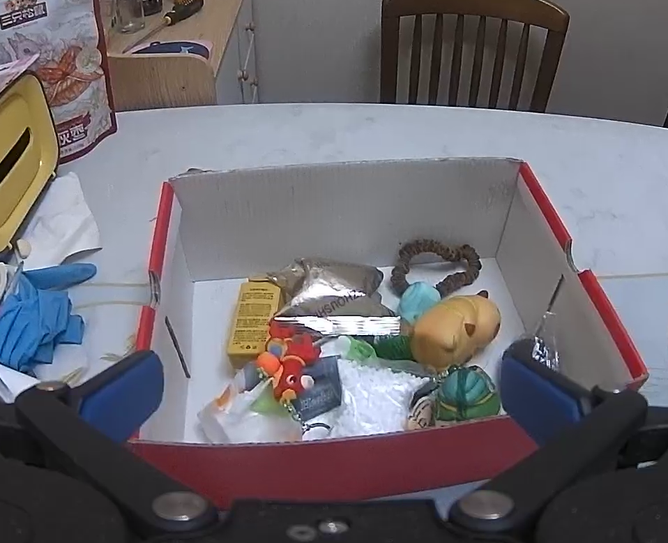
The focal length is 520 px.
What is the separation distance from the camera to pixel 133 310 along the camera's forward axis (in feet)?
1.36

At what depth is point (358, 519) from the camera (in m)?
0.06

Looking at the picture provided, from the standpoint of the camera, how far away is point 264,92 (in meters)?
1.30

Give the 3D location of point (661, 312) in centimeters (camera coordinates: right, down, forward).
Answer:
(30.8, 4.3, 42.1)

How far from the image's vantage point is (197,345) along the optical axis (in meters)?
0.39

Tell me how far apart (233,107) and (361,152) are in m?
0.19

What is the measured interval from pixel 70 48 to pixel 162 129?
0.531 feet

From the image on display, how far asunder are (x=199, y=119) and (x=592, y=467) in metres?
0.64

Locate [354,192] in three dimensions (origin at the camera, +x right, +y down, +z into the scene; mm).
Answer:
(16, -61, 396)

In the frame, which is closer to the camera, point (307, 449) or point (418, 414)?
point (307, 449)

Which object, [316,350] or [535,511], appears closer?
[535,511]

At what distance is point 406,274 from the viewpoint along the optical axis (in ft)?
1.41

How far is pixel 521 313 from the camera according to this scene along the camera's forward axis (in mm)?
412

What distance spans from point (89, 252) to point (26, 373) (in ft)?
0.47

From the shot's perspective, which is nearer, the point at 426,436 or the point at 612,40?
the point at 426,436

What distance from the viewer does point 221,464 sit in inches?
9.62

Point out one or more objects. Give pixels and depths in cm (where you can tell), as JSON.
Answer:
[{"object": "red-orange toy", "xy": [286, 362], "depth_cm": 31.1}, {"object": "brown hair tie", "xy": [436, 261]}, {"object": "silver foil pouch", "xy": [332, 292], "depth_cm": 35.3}, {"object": "wooden chair", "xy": [471, 45], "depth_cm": 115.2}, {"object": "yellow packet", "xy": [253, 320], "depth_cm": 37.0}, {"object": "yellow animal toy", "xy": [453, 327], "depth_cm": 35.1}]

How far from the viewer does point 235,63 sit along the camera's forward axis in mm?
865
